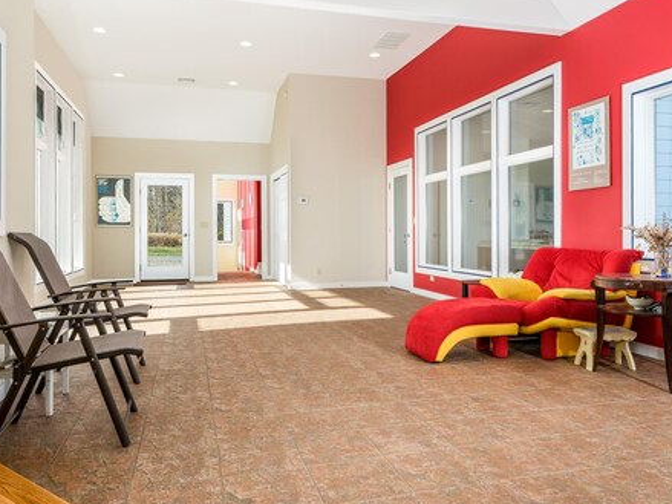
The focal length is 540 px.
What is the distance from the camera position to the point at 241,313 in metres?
6.98

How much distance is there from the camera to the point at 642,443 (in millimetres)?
2563

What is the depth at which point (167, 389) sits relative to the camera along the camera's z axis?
11.6ft

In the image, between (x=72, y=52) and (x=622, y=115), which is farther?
(x=72, y=52)

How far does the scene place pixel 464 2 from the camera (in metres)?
5.15

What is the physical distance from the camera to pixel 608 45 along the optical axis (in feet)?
15.9

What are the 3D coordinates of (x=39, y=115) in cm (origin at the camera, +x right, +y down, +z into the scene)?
(-380, -174, 706)

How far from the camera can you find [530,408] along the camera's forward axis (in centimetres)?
311

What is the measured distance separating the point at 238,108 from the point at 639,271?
8743 mm

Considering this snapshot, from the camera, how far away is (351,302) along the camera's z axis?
7928 mm

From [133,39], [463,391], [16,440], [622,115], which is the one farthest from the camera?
[133,39]

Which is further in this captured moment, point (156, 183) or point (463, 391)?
point (156, 183)

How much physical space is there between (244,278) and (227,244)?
4.47 m

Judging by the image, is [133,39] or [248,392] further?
[133,39]

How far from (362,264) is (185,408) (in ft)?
22.9

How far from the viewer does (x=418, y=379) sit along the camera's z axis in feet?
12.4

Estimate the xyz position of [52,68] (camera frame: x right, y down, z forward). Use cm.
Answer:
(-392, -254, 765)

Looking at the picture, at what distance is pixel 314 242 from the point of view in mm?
9758

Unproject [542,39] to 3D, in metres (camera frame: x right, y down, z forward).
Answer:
(2.16, -2.21, 5.71)

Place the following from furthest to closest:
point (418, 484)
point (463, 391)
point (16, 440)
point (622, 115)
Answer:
1. point (622, 115)
2. point (463, 391)
3. point (16, 440)
4. point (418, 484)

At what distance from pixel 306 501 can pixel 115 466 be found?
2.99 ft

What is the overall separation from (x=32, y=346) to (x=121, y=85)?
893 centimetres

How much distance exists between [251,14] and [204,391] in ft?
16.8
